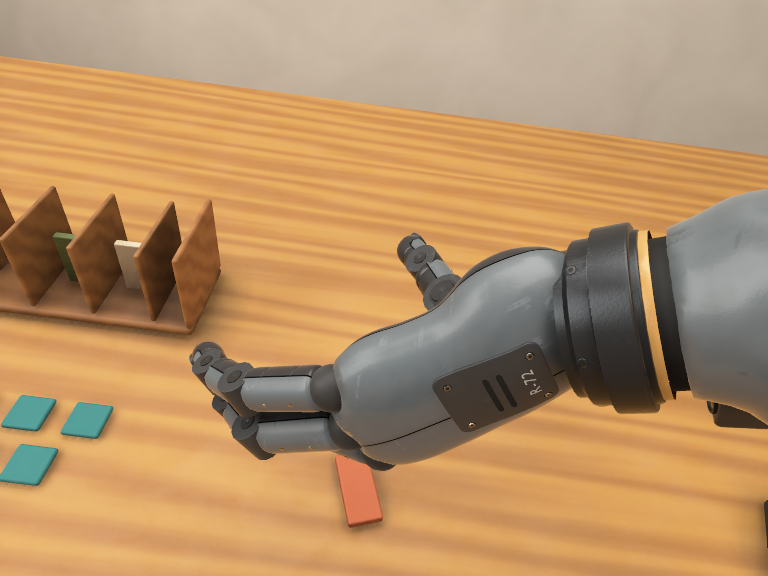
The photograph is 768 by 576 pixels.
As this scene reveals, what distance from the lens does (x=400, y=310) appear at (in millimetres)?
603

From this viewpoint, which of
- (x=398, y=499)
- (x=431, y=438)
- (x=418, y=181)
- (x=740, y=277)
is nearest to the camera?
(x=740, y=277)

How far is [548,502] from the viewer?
454mm

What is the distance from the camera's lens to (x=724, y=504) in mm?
469

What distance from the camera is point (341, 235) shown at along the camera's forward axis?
2.266 feet

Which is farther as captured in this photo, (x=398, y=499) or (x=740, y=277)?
(x=398, y=499)

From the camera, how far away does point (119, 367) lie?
0.511m

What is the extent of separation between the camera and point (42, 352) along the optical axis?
20.26 inches

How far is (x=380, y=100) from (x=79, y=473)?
1703mm

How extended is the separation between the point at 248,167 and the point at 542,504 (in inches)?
23.11

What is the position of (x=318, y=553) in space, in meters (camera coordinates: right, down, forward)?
(-0.049, 0.199, 0.406)

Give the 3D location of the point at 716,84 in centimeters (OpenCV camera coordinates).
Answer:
(109.4, -67.0, 178.7)

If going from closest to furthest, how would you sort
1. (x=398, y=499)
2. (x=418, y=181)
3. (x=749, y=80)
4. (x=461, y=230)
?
1. (x=398, y=499)
2. (x=461, y=230)
3. (x=418, y=181)
4. (x=749, y=80)

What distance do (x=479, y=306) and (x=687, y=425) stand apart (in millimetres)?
449

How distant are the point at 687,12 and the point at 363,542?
186.4 centimetres

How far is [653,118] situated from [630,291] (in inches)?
79.14

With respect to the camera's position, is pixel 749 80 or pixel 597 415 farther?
pixel 749 80

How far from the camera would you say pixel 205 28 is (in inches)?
70.68

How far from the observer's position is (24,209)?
66.7 cm

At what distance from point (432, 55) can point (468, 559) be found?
5.561 feet

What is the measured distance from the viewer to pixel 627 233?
0.576ft

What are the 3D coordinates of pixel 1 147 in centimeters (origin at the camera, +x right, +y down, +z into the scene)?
(-53.6, -19.7, 76.1)

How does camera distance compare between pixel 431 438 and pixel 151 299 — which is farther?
pixel 151 299
